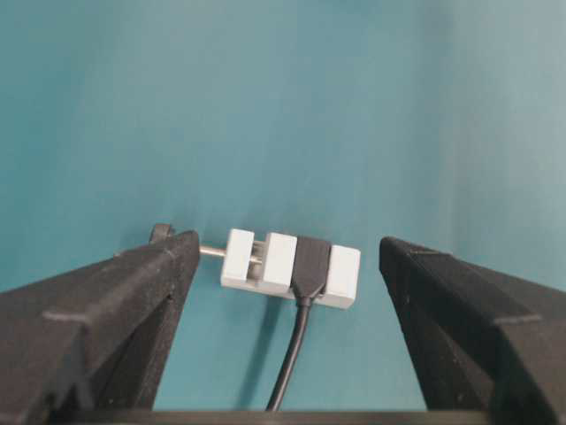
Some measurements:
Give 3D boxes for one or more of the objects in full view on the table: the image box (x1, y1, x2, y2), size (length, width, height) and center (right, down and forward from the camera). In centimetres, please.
1. white plastic block: [316, 245, 361, 309]; [2.8, 1.6, 2.3]; [2.8, 3.5, 28.6] cm
2. white plastic block: [257, 233, 297, 295]; [2.7, 1.6, 2.4]; [-0.4, 2.8, 28.4] cm

